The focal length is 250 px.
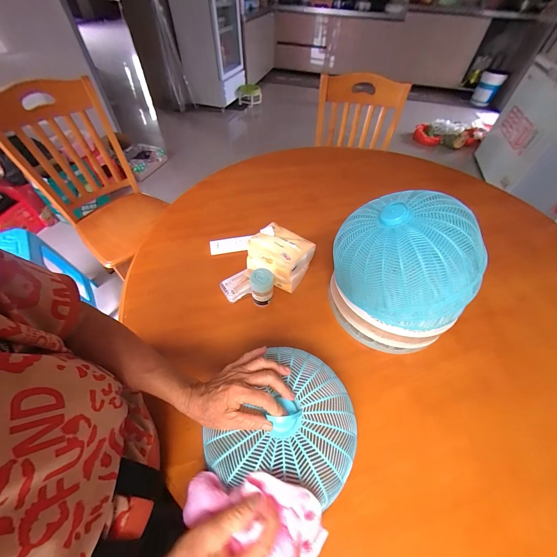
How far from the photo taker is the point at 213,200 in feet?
2.628

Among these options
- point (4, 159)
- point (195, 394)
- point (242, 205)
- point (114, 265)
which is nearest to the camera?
point (195, 394)

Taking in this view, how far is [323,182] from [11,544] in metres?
0.924

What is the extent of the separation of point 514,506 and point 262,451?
37.0 cm

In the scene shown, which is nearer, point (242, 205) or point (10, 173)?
point (242, 205)

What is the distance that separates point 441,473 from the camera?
0.380 metres

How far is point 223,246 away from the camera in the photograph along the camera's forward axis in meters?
0.661

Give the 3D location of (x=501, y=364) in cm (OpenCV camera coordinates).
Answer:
(43.6, 16.9, 49.3)

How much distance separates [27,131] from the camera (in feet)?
3.341

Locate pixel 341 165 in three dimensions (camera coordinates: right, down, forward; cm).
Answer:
(22.3, -40.4, 89.9)

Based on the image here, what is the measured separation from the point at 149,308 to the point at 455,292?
1.902 feet

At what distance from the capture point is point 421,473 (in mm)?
380

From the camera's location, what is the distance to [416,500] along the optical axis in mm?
360

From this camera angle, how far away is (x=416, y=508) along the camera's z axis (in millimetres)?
354

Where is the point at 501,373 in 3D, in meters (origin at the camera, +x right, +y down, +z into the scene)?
(0.426, 0.181, 0.481)

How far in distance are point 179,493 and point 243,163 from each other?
913 mm

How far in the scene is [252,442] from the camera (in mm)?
324

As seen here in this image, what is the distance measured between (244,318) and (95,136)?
1274 mm

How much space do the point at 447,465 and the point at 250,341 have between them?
1.237 feet

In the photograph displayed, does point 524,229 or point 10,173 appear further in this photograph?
point 10,173

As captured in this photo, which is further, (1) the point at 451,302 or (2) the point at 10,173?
(2) the point at 10,173

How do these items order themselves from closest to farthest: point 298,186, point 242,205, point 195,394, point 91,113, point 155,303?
point 195,394 → point 155,303 → point 242,205 → point 298,186 → point 91,113

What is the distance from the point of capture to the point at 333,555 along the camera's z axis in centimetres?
33.2
